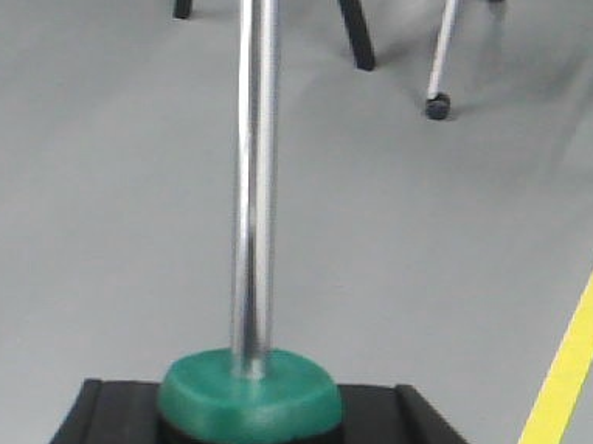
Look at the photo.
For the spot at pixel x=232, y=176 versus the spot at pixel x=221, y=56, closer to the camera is the spot at pixel x=232, y=176.
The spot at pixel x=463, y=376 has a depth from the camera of 1.32 meters.
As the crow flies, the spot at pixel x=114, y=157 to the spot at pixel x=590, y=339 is 1.04 meters.
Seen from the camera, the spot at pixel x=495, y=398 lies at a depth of 1.30 meters.
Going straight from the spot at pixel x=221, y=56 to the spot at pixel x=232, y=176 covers 0.46 meters.
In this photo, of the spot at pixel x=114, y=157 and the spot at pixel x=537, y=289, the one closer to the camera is the spot at pixel x=537, y=289.
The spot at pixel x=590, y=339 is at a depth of 1.37 meters.
